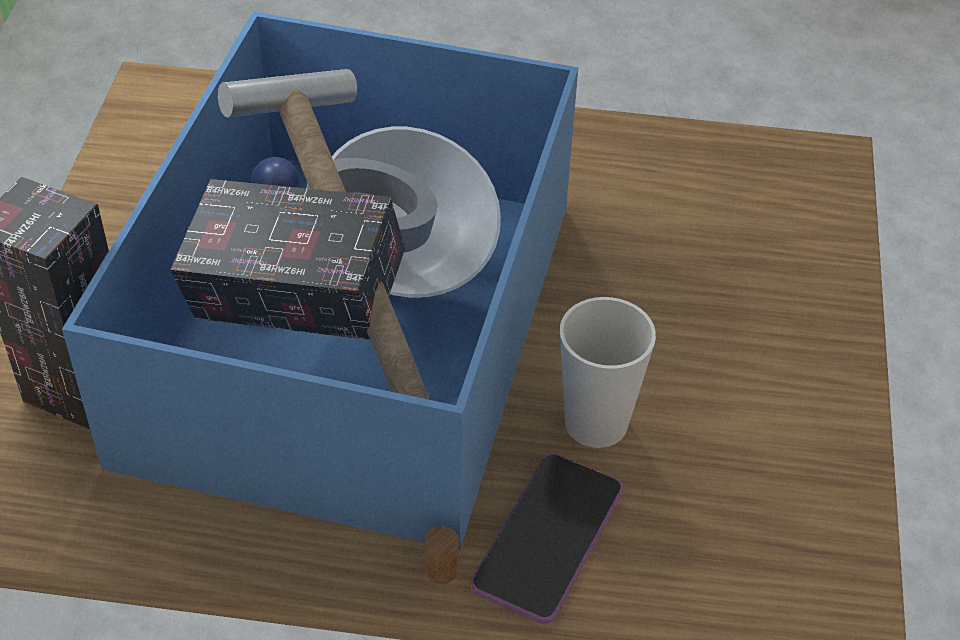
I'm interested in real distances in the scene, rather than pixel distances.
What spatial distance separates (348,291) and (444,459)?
14.1cm

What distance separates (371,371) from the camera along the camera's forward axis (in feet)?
4.164

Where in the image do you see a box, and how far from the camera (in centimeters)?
(45, 288), 110.1 centimeters

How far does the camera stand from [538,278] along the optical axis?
1.306m

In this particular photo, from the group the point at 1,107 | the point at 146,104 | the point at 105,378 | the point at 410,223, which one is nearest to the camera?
the point at 105,378

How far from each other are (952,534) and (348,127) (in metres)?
1.359

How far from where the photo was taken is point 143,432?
1143 mm

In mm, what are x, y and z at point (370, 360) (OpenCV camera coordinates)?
(-95, 35, 1278)

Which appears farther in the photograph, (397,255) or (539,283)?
(539,283)

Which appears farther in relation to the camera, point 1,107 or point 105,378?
point 1,107

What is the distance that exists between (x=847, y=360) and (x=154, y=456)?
0.596 m

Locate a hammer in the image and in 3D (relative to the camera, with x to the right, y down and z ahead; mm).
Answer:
(325, 177), at (-119, -110, 1138)

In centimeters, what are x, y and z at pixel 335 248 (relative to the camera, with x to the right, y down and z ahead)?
(-10.7, -5.3, 110.0)

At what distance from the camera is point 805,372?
4.207 ft

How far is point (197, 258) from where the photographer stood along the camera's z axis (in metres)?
1.113

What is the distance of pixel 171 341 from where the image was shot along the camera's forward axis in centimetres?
127.9

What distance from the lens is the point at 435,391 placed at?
1256 mm

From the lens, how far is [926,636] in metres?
2.189

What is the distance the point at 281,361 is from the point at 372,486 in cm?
20.2
